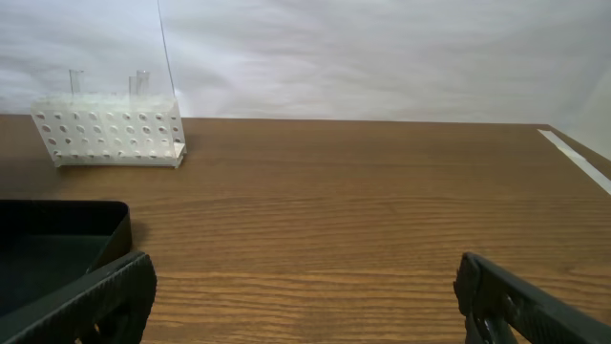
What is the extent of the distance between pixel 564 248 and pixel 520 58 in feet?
1.298

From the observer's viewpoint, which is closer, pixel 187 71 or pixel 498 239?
pixel 498 239

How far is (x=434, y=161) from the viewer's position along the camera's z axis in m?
0.509

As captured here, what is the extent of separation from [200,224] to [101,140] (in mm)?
209

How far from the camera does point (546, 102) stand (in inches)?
25.03

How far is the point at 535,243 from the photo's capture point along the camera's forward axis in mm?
359

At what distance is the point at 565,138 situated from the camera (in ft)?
1.994

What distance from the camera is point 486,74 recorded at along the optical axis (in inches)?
23.44

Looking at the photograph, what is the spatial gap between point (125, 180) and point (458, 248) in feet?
1.433

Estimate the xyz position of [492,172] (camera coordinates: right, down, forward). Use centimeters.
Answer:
(29.6, -0.4, 49.0)

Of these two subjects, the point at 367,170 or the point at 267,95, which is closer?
the point at 367,170

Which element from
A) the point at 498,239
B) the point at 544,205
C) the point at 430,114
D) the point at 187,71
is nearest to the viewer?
the point at 498,239

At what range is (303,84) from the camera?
0.595 m

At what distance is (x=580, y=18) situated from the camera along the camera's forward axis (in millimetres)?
550

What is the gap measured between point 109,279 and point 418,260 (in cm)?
31.1

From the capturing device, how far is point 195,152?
50.5cm

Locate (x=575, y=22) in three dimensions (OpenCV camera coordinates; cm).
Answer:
(48.1, -27.1, 55.2)
